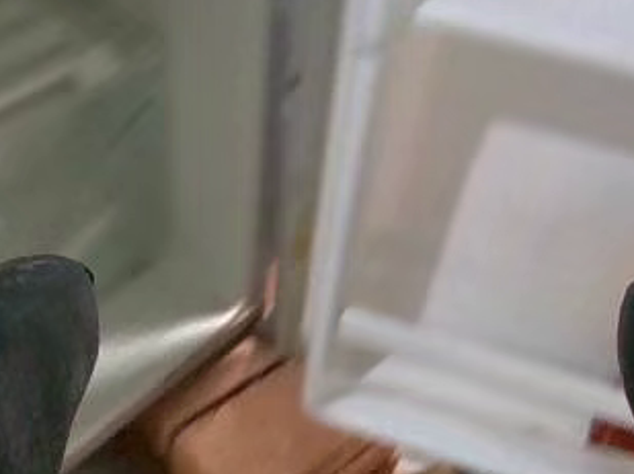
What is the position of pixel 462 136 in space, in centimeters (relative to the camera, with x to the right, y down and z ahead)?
(8.2, -5.7, 47.4)

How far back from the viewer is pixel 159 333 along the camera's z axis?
67.0 centimetres

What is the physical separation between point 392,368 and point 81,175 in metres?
0.252

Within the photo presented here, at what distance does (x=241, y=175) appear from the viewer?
58.4cm

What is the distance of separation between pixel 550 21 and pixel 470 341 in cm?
30.4

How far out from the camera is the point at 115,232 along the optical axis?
65.6cm

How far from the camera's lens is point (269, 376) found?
0.719m

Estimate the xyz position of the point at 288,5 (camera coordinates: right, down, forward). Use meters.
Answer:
(-0.017, -0.131, 0.470)

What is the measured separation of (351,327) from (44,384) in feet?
1.433

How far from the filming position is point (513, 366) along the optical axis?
0.518 m

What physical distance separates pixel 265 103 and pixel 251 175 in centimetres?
6.7

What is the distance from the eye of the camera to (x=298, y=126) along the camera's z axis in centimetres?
51.9

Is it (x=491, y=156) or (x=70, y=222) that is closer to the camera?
(x=491, y=156)

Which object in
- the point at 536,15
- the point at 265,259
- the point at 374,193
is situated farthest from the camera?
the point at 265,259

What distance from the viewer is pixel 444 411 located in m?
0.561

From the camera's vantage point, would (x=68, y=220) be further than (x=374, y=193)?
Yes

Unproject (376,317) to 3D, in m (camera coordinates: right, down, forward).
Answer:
(0.037, 0.051, 0.526)

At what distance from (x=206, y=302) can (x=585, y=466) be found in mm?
323

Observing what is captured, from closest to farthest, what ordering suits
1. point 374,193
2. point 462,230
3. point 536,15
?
point 536,15 < point 374,193 < point 462,230

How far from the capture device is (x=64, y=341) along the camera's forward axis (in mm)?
89

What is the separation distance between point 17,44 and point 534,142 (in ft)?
1.022

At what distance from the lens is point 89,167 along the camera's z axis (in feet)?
1.887
